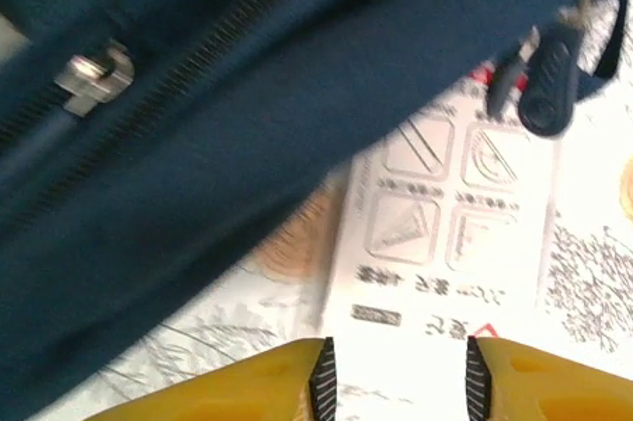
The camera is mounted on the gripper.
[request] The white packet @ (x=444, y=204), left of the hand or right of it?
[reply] right
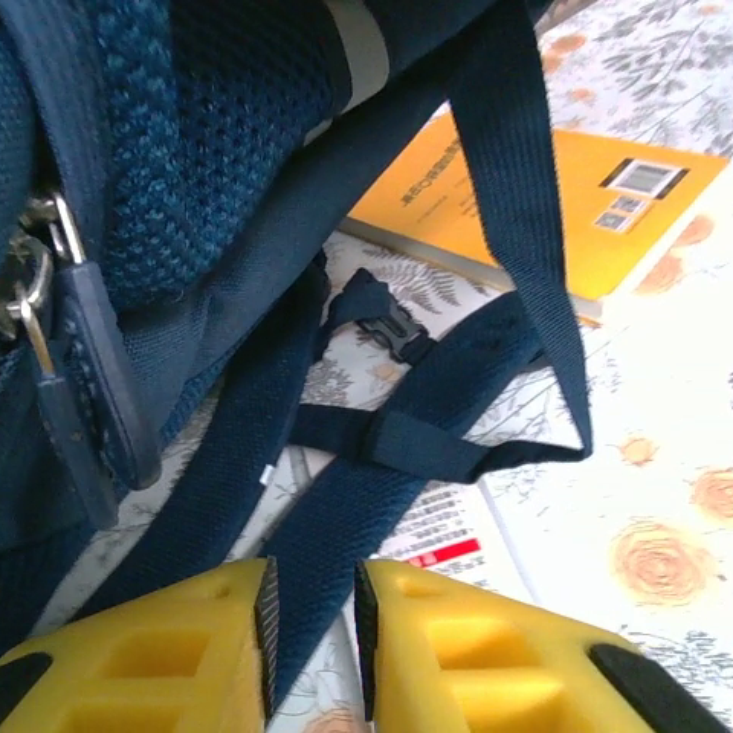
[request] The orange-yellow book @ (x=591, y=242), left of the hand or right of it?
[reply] right
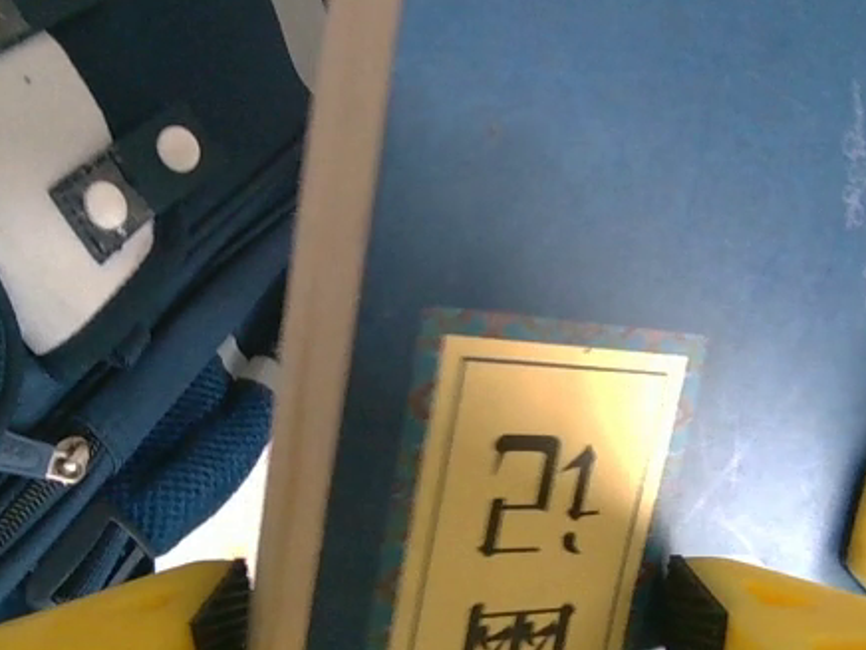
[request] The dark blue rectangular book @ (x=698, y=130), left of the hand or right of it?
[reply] right
